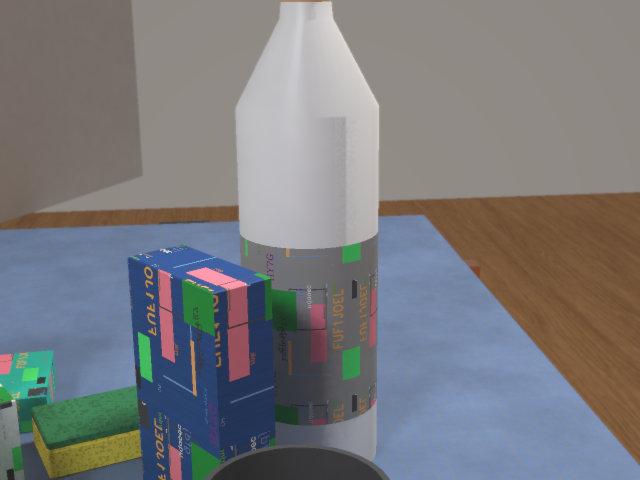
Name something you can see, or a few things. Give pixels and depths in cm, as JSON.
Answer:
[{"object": "sponge", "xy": [87, 432], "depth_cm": 58.6}]

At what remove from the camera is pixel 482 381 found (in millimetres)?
719

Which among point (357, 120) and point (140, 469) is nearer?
point (357, 120)

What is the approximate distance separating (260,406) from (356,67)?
0.207m

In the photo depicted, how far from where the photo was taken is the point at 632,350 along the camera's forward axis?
3.058m

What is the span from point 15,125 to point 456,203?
2422 millimetres

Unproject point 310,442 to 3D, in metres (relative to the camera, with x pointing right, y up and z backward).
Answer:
(-0.006, -0.127, -0.569)

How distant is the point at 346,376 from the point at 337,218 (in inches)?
4.03

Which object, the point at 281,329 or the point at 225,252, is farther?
the point at 225,252

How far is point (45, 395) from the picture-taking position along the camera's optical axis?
641mm

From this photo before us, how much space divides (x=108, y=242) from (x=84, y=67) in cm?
438.8

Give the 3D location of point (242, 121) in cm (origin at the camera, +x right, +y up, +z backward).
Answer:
(-4.6, 7.0, -53.6)

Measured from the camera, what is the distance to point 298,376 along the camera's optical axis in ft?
1.829

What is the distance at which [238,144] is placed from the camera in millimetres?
548

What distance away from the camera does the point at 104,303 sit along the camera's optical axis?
2.960ft

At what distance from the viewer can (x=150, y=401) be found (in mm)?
518

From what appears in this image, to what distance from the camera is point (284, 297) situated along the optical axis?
0.545 metres
